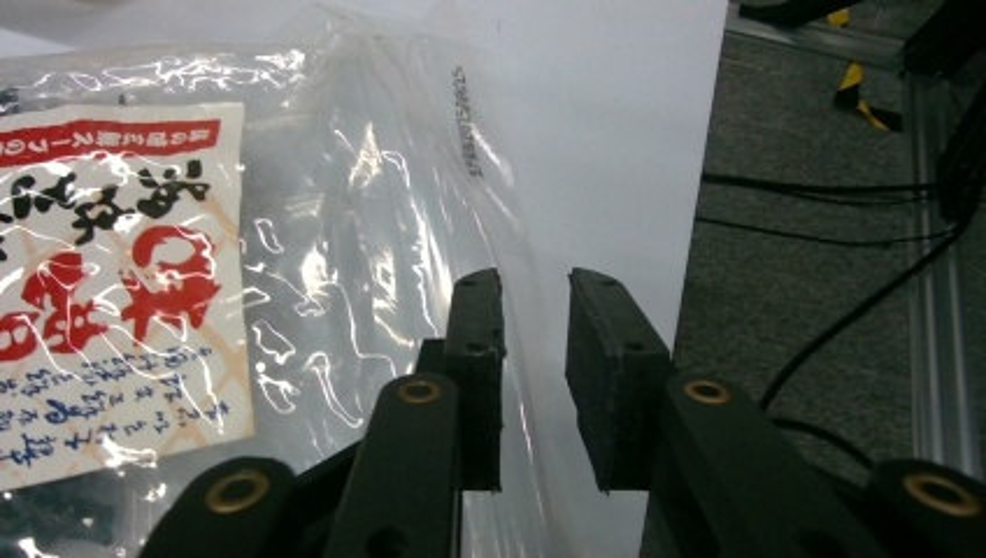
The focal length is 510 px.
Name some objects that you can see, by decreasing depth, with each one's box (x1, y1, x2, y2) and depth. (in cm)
black cable: [702, 172, 939, 195], 94.6 cm
black cable: [758, 209, 974, 409], 79.6 cm
metal frame bar: [726, 5, 984, 479], 79.1 cm
black cable: [772, 416, 874, 470], 76.4 cm
clear plastic bag: [0, 16, 551, 556], 16.1 cm

